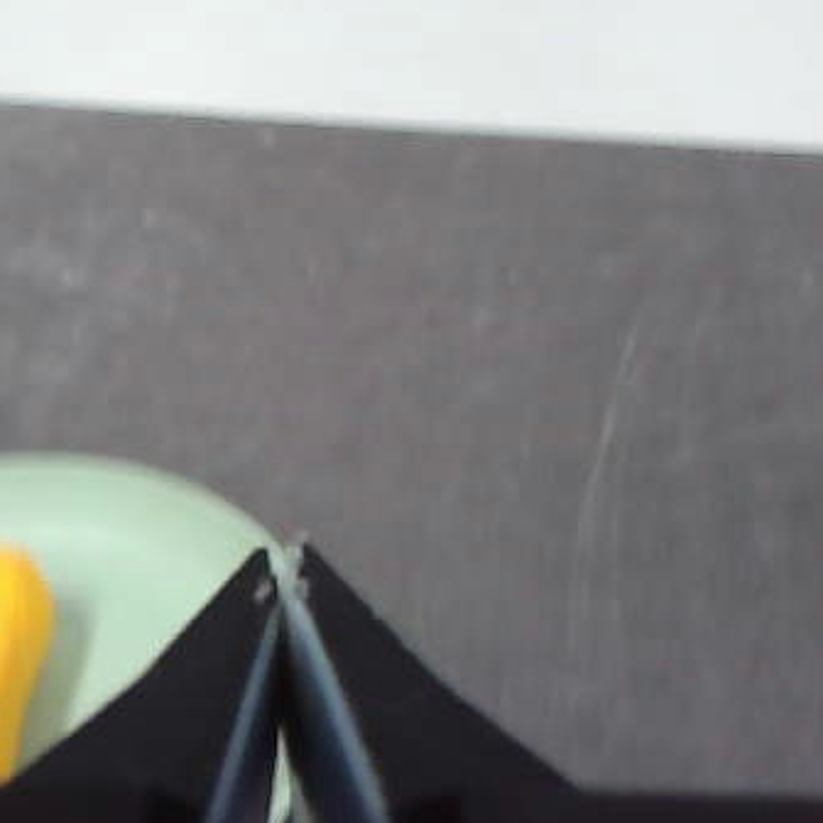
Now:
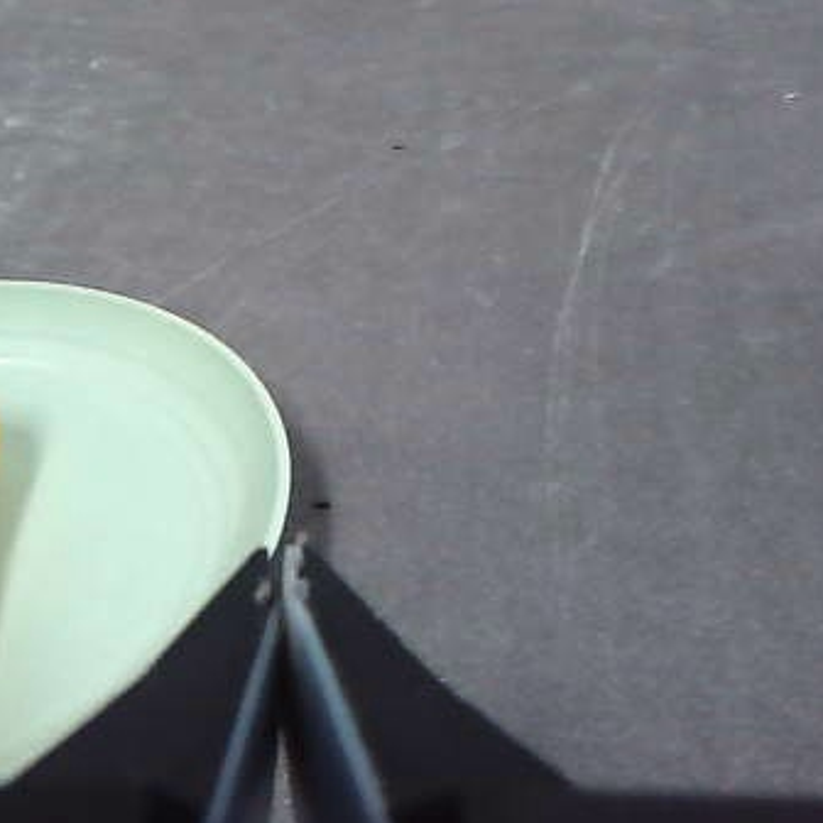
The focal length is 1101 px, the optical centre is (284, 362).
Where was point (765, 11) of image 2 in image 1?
[785, 188]
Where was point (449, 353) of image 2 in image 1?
[477, 543]
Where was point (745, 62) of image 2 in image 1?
[765, 243]
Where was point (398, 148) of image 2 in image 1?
[433, 321]
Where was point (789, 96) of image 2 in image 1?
[806, 282]
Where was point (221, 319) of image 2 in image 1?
[263, 496]
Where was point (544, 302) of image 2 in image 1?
[568, 493]
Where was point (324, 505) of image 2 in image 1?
hidden
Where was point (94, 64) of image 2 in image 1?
[148, 221]
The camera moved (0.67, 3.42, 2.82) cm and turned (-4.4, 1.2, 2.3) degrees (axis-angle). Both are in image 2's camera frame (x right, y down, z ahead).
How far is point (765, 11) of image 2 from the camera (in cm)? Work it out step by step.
Same point in image 1: (785, 188)
Lens distortion: small
Corrected for the turn = (785, 188) rotated by (4.4, -1.2, -2.3) degrees = (756, 82)
Shift in y = 82 − 11 = 71 px
Pixels from centre = 82 − 362 = -280 px
Depth = (focal length × move down − pixels from centre × move ahead) / shift = (1101 × 3.42 − (-280) × 2.82) / 71 = (3765.42 − (-789.6)) / 71 = 4555.02 / 71 = 64.2 cm
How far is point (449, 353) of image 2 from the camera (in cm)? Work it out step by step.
Same point in image 1: (477, 543)
Lens distortion: small
Corrected for the turn = (477, 543) rotated by (4.4, -1.2, -2.3) degrees = (457, 449)
Shift in y = 449 − 353 = 96 px
Pixels from centre = 449 − 362 = 87 px
Depth = (focal length × move down − pixels from centre × move ahead) / shift = (1101 × 3.42 − 87 × 2.82) / 96 = (3765.42 − 245.34) / 96 = 3520.08 / 96 = 36.7 cm
